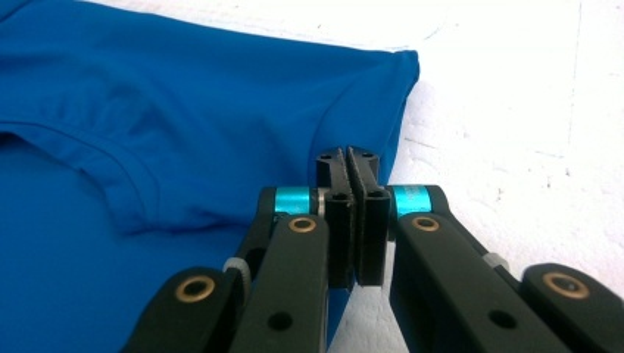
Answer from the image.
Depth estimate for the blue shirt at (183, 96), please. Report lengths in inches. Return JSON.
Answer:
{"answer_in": 7.1}
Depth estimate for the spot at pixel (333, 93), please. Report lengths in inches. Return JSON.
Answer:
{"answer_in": 6.6}
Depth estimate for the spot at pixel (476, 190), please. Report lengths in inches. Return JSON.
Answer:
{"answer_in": 5.1}
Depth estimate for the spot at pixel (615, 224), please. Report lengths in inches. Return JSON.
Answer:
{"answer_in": 4.5}
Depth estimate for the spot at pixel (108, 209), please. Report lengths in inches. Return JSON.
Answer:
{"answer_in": 5.5}
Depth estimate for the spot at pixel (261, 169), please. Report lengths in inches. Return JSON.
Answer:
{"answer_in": 5.6}
